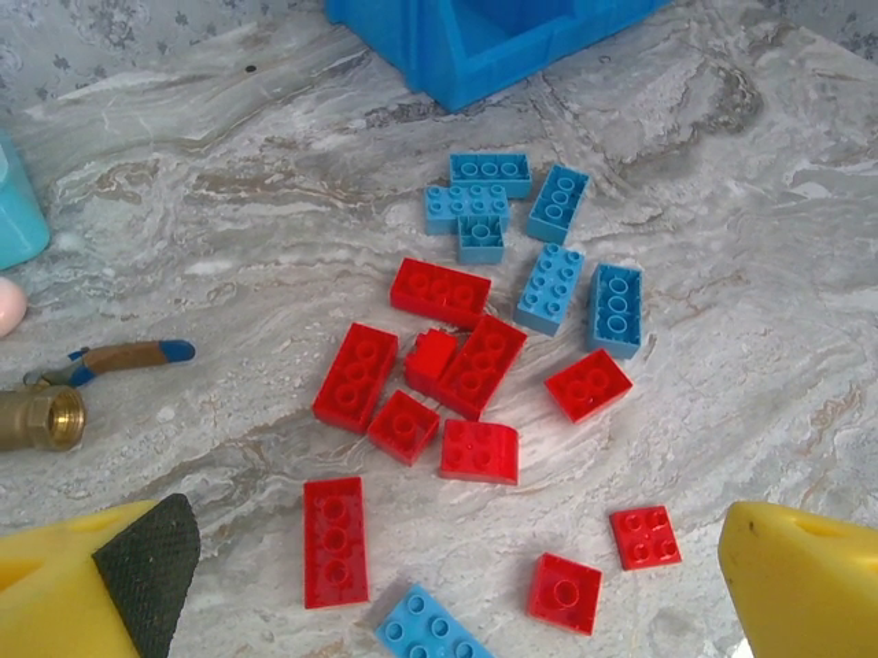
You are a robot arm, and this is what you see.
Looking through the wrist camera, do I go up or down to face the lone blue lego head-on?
down
